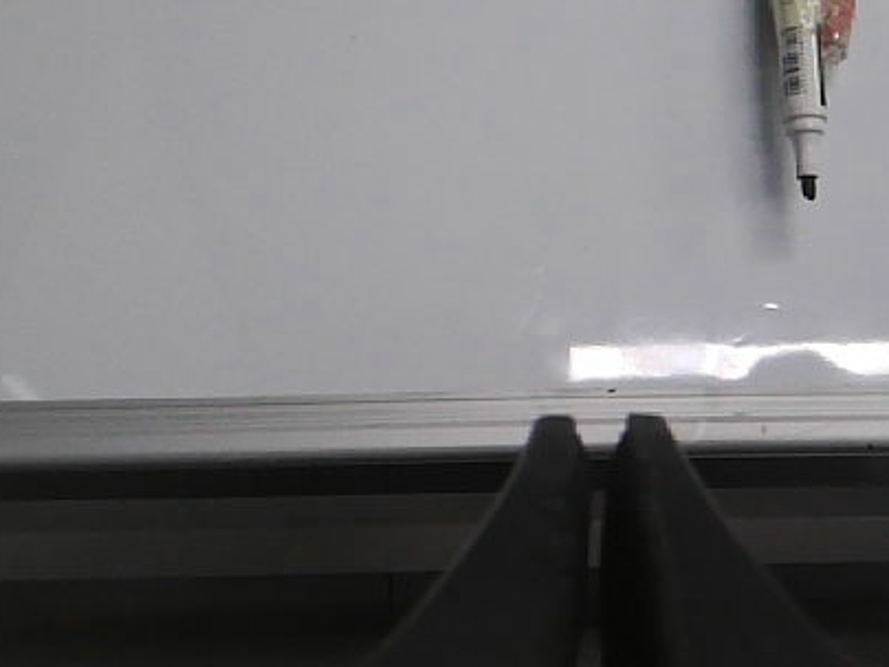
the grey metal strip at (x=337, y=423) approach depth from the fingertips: 0.190 metres.
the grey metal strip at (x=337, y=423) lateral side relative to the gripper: Left.
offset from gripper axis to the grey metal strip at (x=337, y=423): 0.078 metres to the left, 0.113 metres down.
